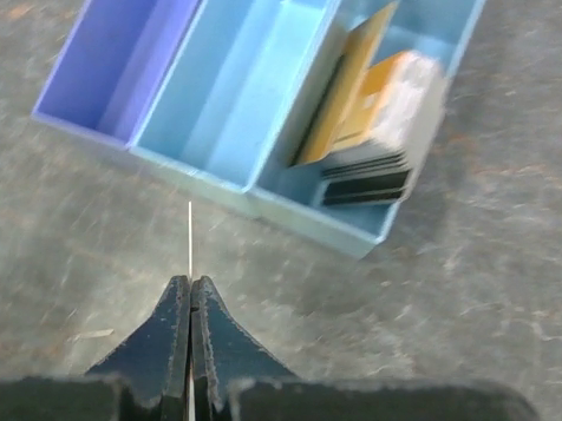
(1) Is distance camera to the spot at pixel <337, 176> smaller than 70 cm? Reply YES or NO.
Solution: YES.
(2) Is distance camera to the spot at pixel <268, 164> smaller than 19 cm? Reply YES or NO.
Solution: NO.
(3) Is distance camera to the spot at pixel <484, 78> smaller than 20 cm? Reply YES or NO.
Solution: NO.
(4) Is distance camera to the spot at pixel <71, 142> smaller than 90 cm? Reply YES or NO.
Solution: YES.
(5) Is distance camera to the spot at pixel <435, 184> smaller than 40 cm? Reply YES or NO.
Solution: YES.
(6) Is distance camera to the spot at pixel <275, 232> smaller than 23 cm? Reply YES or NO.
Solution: NO.
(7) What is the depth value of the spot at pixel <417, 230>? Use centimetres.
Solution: 34.0
